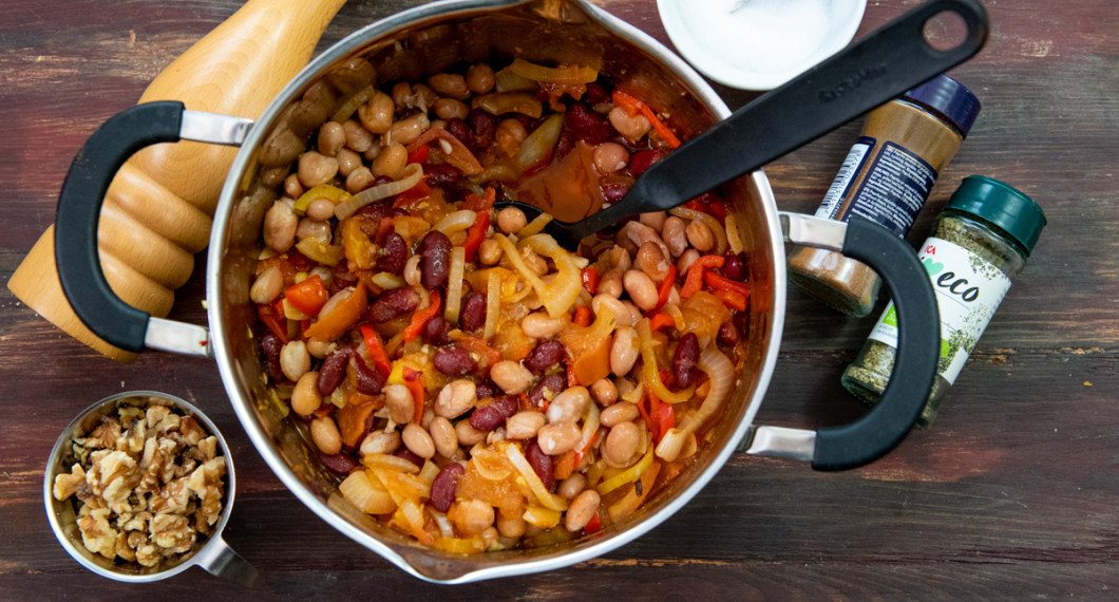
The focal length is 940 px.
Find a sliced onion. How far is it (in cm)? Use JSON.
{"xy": [380, 191], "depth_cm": 38.9}
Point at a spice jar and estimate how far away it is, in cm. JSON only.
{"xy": [956, 283], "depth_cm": 39.8}
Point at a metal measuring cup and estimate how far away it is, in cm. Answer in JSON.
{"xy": [136, 571], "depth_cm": 39.6}
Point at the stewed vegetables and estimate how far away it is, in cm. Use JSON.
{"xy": [495, 306], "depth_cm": 38.6}
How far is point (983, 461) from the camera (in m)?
0.437
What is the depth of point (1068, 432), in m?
0.438
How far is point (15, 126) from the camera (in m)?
0.430
